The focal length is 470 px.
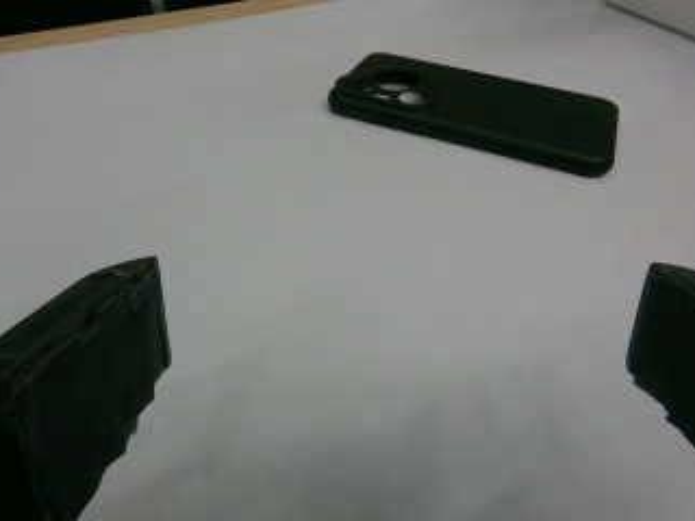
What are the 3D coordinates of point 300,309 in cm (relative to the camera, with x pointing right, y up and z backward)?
(-1.8, -1.9, -18.4)

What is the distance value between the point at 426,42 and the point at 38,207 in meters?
0.291

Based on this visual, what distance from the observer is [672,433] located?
0.151 metres

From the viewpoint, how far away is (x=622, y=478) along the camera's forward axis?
0.141 metres

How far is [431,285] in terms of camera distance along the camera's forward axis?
0.193 meters

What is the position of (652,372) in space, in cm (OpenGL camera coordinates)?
(5.5, -2.0, -8.4)

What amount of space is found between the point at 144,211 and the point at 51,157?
0.076 m

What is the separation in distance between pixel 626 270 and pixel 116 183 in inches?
9.56

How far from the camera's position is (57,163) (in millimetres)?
248

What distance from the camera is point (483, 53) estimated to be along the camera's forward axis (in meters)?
0.352

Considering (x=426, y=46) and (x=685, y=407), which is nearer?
(x=685, y=407)

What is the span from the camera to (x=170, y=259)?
0.202 meters

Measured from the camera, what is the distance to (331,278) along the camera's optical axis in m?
0.195

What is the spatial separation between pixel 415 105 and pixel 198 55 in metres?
0.174

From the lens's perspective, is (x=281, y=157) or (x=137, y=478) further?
(x=281, y=157)

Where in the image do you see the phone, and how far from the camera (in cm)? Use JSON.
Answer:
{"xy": [481, 107], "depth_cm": 27.5}

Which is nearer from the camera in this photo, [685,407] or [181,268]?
[685,407]

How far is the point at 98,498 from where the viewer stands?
135 mm
